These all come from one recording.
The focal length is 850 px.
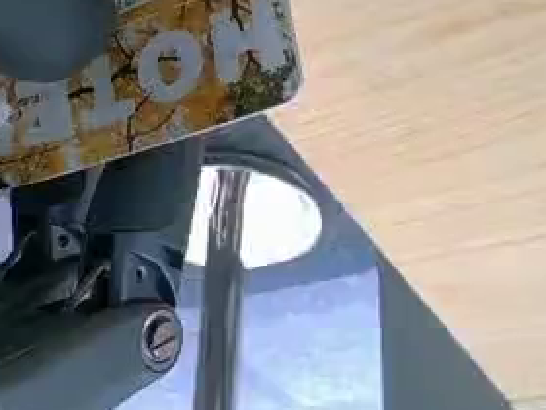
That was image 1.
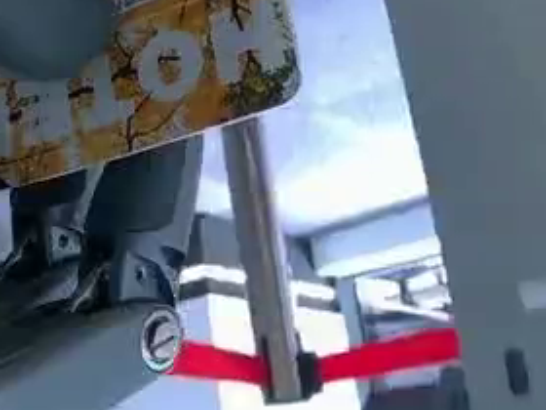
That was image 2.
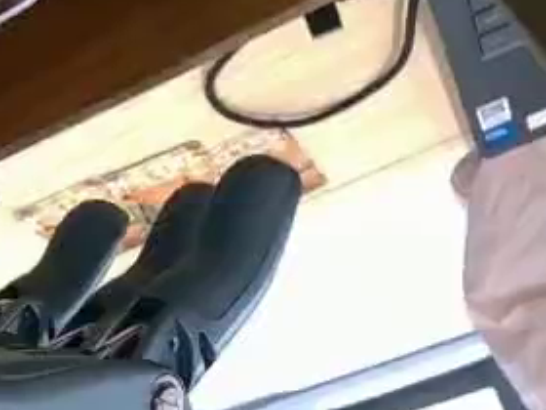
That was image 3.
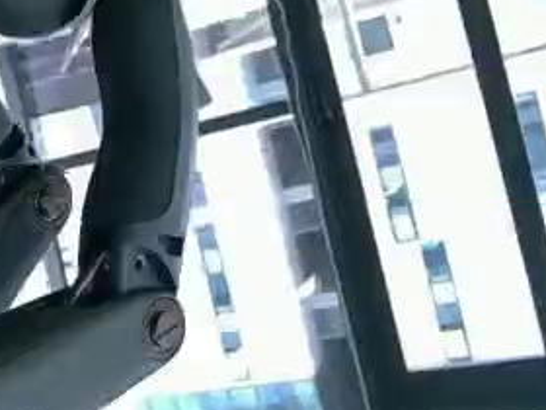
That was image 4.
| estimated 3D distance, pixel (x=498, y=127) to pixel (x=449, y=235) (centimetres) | 42.8 |
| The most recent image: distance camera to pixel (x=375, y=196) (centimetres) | 338.6 |
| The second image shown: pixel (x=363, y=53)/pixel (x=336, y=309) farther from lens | pixel (x=336, y=309) |
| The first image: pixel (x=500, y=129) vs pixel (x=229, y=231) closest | pixel (x=500, y=129) |
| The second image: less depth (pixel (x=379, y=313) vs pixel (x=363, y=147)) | pixel (x=363, y=147) |
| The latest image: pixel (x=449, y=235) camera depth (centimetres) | 333.1 |
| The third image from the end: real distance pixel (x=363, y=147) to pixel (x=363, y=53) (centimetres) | 61.4 |
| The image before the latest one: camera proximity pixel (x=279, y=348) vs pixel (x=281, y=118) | pixel (x=281, y=118) |
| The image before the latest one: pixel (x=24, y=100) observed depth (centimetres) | 16.7 |
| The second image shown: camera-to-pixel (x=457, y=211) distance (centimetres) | 99.8 |
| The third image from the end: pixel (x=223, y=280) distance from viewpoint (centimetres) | 310.9 |
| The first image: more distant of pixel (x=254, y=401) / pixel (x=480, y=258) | pixel (x=254, y=401) |
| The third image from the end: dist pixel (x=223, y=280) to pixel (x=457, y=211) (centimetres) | 216.3 |
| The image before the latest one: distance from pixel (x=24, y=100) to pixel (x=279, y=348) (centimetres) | 261.4 |
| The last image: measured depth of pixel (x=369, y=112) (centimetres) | 337.6 |
